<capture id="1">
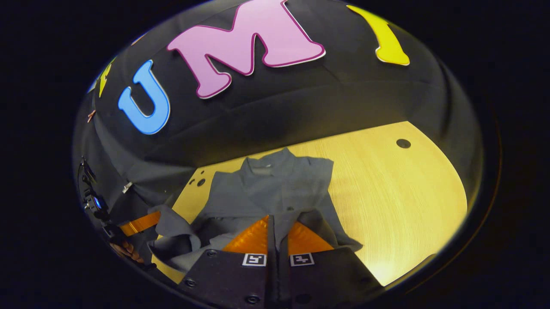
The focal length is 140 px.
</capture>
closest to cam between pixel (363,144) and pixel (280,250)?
Pixel (280,250).

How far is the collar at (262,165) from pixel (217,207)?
22.4 cm.

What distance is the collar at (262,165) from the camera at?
48.6 cm.

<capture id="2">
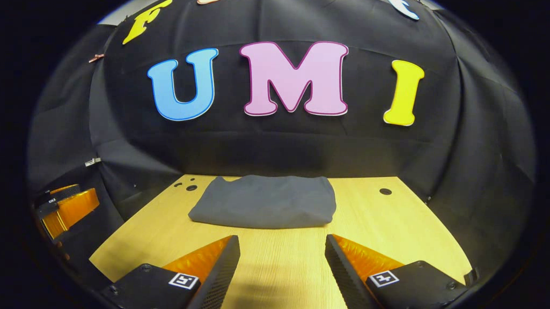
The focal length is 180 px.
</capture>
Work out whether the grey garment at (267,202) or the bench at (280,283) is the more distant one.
The grey garment.

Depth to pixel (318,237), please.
40.4 cm.

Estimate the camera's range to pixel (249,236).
42.3 cm.

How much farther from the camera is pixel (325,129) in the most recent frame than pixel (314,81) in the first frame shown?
31.9 cm.

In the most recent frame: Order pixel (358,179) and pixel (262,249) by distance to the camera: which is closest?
Pixel (262,249).

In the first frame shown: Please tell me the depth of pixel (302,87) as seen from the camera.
32.2 cm.

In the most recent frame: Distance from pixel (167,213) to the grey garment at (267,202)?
39.6 cm.

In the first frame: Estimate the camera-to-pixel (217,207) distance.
35.2 cm.

